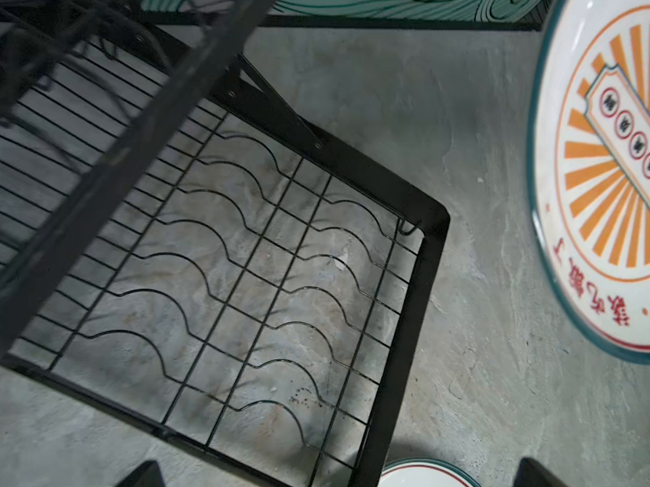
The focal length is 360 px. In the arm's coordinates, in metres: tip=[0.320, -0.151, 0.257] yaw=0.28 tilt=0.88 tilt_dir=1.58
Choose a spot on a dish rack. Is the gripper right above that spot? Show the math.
Dish rack: at (100, 223)
Where the gripper would land: (255, 430)
Error right in the picture ≈ -0.070 m
Error up in the picture ≈ 0.061 m
Picture right, in the arm's axes = (cos(yaw), sin(yaw)) = (cos(0.28), sin(0.28)) = (0.961, 0.276)
Picture up, in the arm's axes = (-sin(yaw), cos(yaw)) = (-0.276, 0.961)
Move = error right * picture right + error up * picture up = -0.070 * (0.961, 0.276) + 0.061 * (-0.276, 0.961) = (-0.084, 0.039) m
New position = tip + move = (0.320, -0.151) + (-0.084, 0.039) = (0.236, -0.112) m
Distance to move = sqrt((-0.084)^2 + 0.039^2) = 0.093 m
Lined up (within 0.02 m)? 0.093 >= 0.02, so no
